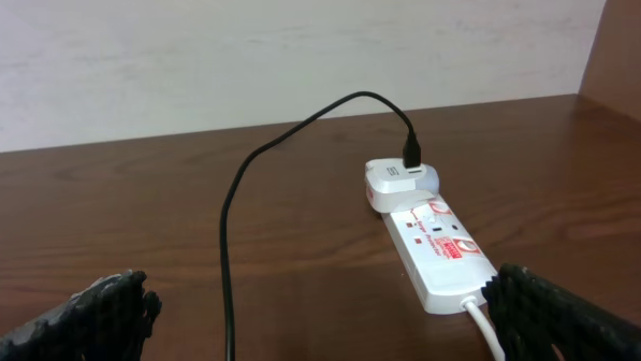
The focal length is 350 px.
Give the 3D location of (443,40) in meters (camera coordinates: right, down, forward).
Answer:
(0.208, -0.236, 0.587)

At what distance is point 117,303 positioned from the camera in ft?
0.26

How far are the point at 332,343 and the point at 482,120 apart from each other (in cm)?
46.5

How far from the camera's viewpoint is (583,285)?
29.7 cm

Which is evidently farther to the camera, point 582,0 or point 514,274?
point 582,0

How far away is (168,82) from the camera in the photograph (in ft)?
1.84

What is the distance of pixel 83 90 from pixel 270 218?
40.9cm

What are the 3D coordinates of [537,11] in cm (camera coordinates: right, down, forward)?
(36.0, -28.1, 58.1)

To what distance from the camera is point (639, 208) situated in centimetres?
37.8

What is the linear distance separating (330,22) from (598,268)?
1.527 ft

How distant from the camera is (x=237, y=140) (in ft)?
1.88

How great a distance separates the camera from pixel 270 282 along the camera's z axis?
31.5 cm

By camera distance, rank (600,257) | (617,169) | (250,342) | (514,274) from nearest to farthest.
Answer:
(514,274) → (250,342) → (600,257) → (617,169)

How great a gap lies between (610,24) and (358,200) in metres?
0.54

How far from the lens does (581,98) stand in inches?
25.18

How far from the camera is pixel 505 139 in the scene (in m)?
0.52

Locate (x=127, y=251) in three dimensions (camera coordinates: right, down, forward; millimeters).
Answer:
(-203, 75, 359)

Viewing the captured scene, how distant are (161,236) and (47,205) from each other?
0.642 ft

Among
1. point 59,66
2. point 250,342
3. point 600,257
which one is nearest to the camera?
point 250,342

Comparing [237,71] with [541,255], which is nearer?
[541,255]

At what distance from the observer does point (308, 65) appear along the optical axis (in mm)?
580

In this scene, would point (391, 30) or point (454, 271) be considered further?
point (391, 30)

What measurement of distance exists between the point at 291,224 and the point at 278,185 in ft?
0.27
